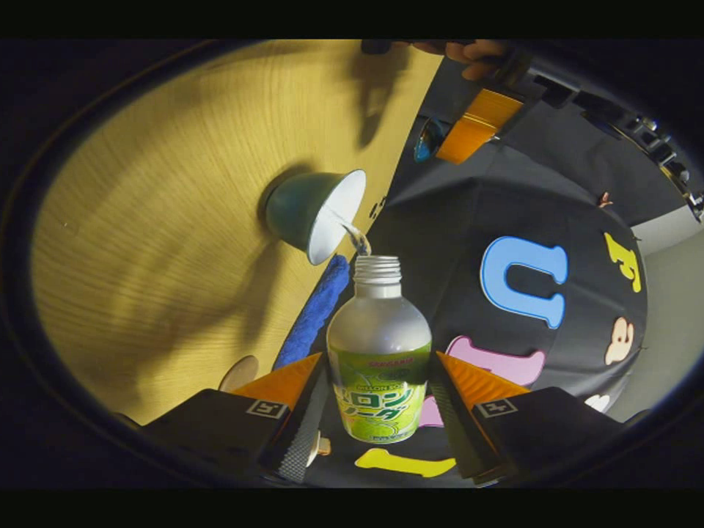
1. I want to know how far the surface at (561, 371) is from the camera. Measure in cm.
Around 40.5 centimeters.
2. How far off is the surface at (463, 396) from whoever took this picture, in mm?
76 millimeters or so.
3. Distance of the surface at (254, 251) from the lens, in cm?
Somewhere near 14.6 centimeters.
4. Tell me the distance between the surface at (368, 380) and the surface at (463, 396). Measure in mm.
Around 49 millimeters, point to point.
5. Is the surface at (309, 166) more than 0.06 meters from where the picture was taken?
Yes.
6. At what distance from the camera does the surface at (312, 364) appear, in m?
Maybe 0.121 meters.
